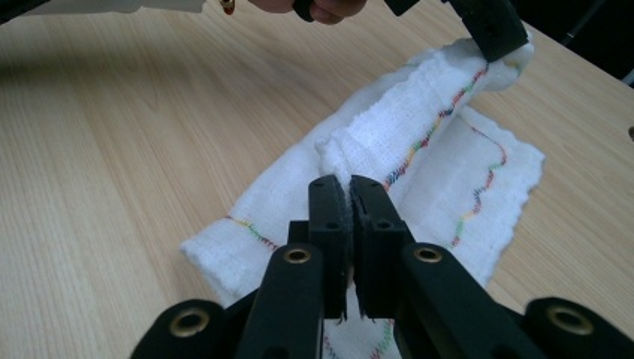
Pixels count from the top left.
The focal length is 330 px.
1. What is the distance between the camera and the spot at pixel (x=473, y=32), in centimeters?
19.4 centimeters
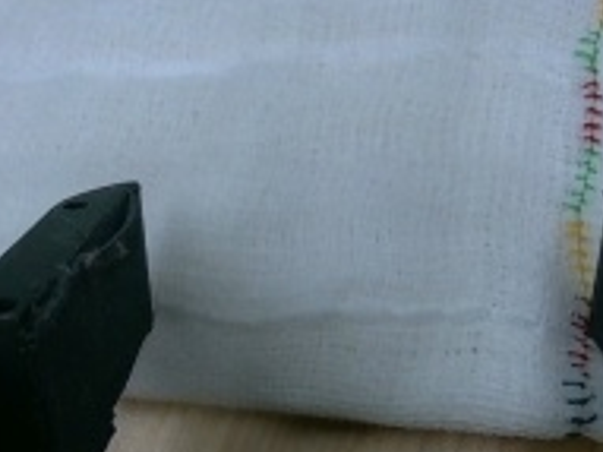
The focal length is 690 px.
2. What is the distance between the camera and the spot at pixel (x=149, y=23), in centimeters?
13.4 centimeters
